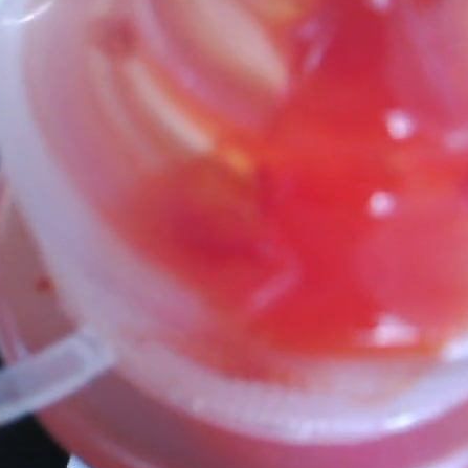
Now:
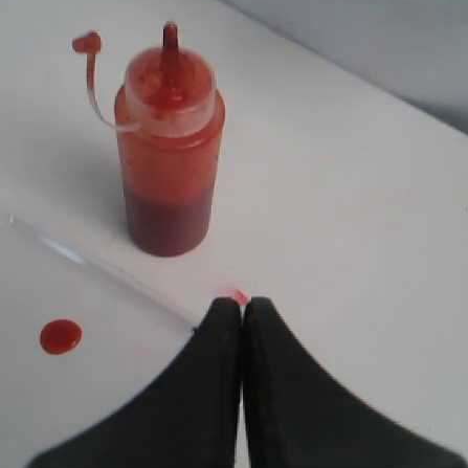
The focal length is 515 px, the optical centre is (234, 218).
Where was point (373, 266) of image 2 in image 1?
out of view
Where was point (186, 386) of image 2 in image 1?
on the gripper
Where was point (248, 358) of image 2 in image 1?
on the gripper
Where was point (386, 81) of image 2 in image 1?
out of view
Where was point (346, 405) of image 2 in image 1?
on the gripper
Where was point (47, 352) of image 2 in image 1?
out of view
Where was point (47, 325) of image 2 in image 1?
out of view
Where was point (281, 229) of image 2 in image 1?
out of view
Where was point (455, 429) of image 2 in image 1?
out of view
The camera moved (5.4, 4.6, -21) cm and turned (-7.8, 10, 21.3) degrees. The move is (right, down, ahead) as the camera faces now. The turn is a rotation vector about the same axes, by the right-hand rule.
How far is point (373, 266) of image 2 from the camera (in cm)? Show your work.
Match in image 1: out of view, so can't triangulate
Depth ~ 45.3 cm
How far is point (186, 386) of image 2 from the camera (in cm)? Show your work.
Match in image 1: it moves with the camera, so can't triangulate
Depth ~ 7.8 cm
